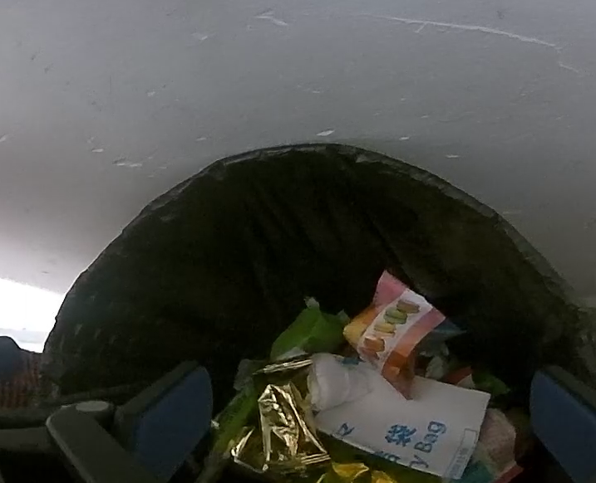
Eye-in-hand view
<question>Distance of the point at (482,155) from the lens? Reply in plain English.</question>
<answer>It's roughly 26.0 centimeters from the lens.</answer>
<question>Estimate the true distance between the point at (490,202) and the point at (482,155). Reply in plain English.</question>
<answer>4.4 centimeters</answer>
<question>how far away is the point at (200,43) from the camera in this shot
Reply in plain English.</question>
<answer>Approximately 21.3 centimeters.</answer>
